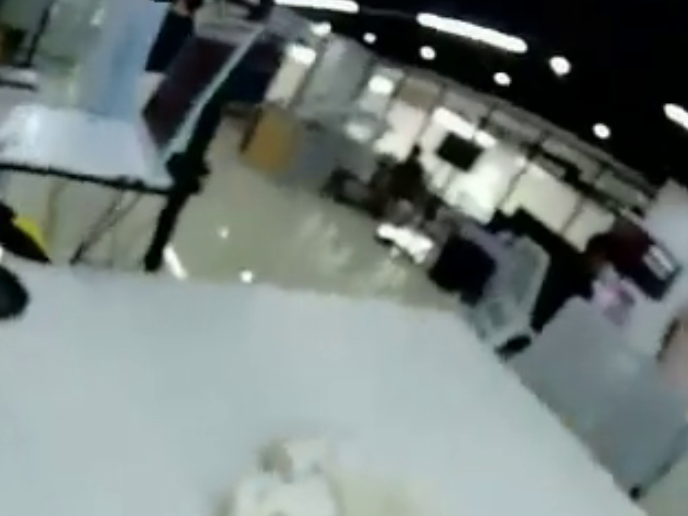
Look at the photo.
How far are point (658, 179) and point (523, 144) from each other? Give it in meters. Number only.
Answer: 1.741
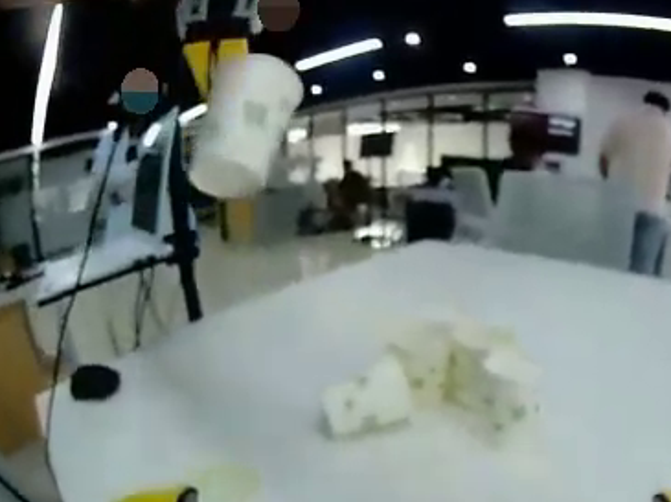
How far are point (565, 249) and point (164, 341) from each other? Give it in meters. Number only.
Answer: 1.063
